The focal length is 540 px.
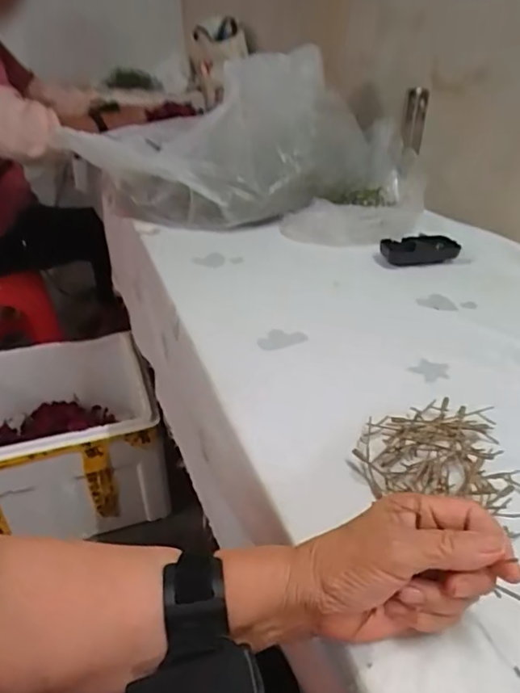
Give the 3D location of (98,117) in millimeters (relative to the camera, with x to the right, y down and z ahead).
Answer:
(-318, -449, 1064)

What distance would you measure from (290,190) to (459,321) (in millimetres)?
339

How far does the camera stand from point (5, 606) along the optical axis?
0.963 feet

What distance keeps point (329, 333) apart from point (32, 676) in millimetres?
430

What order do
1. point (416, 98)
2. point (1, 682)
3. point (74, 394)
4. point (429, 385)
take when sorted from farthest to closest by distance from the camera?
1. point (74, 394)
2. point (416, 98)
3. point (429, 385)
4. point (1, 682)

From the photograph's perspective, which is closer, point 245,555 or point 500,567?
point 500,567

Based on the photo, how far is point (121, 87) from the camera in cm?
187.1

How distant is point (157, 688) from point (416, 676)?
0.145 meters

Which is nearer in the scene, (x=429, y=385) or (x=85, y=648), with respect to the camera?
(x=85, y=648)

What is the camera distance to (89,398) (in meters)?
1.378

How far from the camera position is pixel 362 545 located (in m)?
0.303

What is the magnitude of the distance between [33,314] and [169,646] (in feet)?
4.068

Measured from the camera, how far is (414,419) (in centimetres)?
47.7

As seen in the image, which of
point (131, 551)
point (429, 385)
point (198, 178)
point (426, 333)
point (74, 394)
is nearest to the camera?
point (131, 551)

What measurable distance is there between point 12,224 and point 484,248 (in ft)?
3.376

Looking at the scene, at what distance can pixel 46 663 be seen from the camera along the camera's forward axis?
284 mm

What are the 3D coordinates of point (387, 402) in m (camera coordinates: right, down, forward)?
(0.125, 0.055, 0.529)

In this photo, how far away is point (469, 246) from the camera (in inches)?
30.58

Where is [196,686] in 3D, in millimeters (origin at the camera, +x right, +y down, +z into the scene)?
(-33, 177, 282)

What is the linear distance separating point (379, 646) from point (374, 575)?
2.43 inches

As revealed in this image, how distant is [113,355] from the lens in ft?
4.507

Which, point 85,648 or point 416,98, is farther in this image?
point 416,98

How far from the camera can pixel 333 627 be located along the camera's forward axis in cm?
31.3
